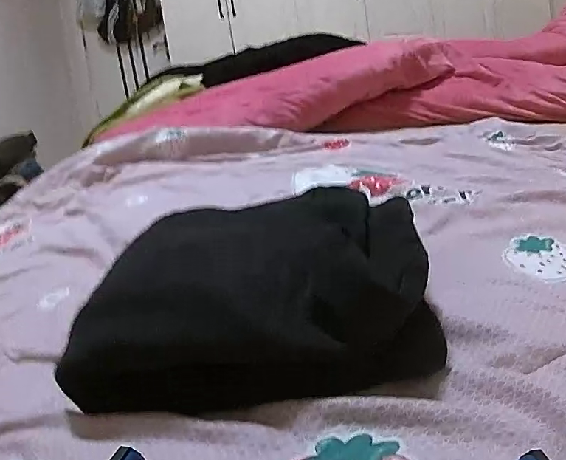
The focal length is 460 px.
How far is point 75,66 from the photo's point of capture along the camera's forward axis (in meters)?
3.223

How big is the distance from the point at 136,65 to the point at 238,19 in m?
1.042

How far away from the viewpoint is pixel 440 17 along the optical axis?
2.457 metres

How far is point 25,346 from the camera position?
31.9 cm

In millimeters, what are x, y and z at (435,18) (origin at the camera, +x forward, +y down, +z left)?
(2462, -1347, -874)

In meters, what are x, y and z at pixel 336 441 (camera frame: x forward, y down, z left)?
(0.170, 0.086, -0.021)

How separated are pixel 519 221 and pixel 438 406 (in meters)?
0.253

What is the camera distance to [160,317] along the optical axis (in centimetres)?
21.3

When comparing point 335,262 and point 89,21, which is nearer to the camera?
point 335,262

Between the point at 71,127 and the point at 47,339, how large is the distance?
11.051 feet

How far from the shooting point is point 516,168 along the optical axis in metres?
0.536

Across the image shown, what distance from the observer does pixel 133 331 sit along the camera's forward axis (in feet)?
0.687

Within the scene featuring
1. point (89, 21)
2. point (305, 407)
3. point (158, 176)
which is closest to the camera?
point (305, 407)

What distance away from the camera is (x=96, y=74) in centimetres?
326.3

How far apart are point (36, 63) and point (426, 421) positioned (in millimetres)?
3449

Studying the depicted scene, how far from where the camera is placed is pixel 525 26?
2398 millimetres

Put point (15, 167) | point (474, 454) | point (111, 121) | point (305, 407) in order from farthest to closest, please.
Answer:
1. point (15, 167)
2. point (111, 121)
3. point (305, 407)
4. point (474, 454)

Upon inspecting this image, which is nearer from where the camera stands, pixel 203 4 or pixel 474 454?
pixel 474 454

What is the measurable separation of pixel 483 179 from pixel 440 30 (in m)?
2.431

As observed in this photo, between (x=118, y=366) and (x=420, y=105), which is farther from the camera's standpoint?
(x=420, y=105)

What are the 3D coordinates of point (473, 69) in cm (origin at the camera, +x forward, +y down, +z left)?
(103.1, -42.8, -46.1)

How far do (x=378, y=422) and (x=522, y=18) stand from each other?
9.918 feet

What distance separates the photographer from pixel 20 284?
0.437m
